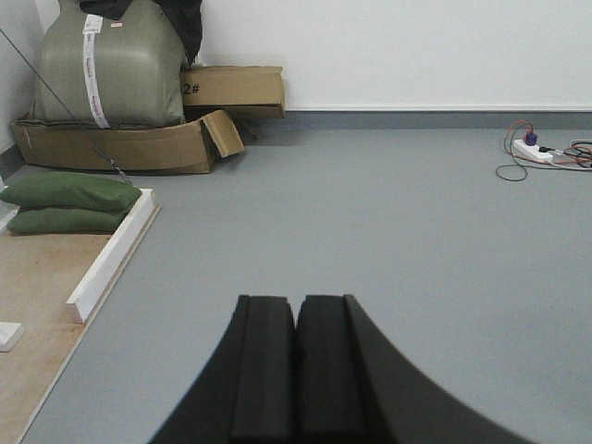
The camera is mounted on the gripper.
Input: Give me the depth of the grey floor located at 416,232. Write numbers in words.
Output: one hundred seventy-one centimetres
Input: Which sits further from the lens, pixel 456,380 or pixel 415,143?
Output: pixel 415,143
Input: Tell me how far it is between the grey floor located at 416,232 and pixel 511,295. Write numbers in words.
Output: forty centimetres
Input: Which sits in front relative to the camera, pixel 78,136 or pixel 363,233?
Output: pixel 363,233
Input: Next, the distance between pixel 73,229 and pixel 415,143. Write numbers in words.
Output: one hundred sixty-four centimetres
Input: Checking: how far is pixel 456,380 from pixel 363,233? Write numbers in words.
Output: sixty-six centimetres
